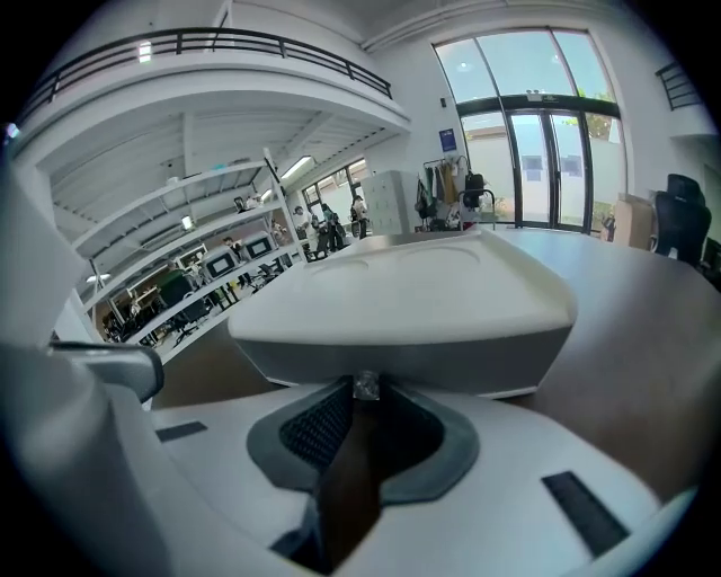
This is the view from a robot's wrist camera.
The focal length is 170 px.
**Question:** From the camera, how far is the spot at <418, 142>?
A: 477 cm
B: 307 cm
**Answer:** B: 307 cm

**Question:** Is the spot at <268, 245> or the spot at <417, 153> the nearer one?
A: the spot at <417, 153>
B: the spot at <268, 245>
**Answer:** B: the spot at <268, 245>

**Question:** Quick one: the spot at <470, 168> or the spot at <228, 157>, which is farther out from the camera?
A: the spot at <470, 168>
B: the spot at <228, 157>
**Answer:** A: the spot at <470, 168>

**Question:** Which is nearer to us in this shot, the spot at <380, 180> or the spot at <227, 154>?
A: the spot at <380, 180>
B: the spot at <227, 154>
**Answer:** B: the spot at <227, 154>

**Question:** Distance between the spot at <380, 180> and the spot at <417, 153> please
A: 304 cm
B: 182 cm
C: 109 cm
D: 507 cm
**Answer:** C: 109 cm

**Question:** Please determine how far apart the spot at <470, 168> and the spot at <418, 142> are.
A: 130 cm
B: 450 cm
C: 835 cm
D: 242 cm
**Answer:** A: 130 cm

